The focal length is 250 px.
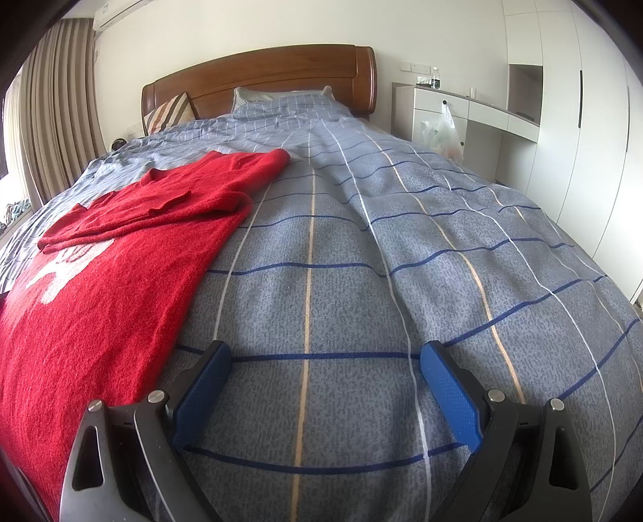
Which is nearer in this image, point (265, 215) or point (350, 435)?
point (350, 435)

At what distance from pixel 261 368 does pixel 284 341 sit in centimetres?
1.5

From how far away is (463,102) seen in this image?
1110mm

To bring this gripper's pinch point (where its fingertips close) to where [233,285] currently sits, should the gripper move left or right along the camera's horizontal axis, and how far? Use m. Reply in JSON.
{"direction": "left", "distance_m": 0.049}

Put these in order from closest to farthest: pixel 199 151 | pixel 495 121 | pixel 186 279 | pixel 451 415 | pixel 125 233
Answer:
pixel 451 415
pixel 186 279
pixel 125 233
pixel 199 151
pixel 495 121

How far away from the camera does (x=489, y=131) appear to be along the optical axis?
1584 mm

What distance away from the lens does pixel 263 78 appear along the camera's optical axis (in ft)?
4.086

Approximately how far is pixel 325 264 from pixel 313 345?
0.049 metres

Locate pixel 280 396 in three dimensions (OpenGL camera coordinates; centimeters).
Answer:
(-1.6, -4.3, -7.9)

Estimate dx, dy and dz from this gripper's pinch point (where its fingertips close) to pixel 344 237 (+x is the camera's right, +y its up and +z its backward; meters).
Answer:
(0.011, 0.059, -0.023)

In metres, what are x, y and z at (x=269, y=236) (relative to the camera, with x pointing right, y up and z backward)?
(-0.036, 0.025, -0.156)

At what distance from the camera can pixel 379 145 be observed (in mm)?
295

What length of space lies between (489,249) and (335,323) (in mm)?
112

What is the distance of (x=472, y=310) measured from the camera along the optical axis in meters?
0.101

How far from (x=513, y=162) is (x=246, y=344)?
8.198 feet

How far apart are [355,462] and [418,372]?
0.043m

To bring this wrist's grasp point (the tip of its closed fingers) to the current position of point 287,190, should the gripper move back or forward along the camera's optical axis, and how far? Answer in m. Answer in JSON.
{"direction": "forward", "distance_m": 0.090}

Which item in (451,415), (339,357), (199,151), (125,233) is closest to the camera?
(451,415)

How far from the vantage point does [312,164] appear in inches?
11.74

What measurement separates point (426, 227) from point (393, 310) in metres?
0.077

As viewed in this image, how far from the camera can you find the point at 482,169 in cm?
183.4

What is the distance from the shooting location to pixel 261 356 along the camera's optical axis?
3.60 inches

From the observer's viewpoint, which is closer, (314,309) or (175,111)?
(314,309)

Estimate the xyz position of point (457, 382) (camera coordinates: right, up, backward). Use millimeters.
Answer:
(44, -35, -67)

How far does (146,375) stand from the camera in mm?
77

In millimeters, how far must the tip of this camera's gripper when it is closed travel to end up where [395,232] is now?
84
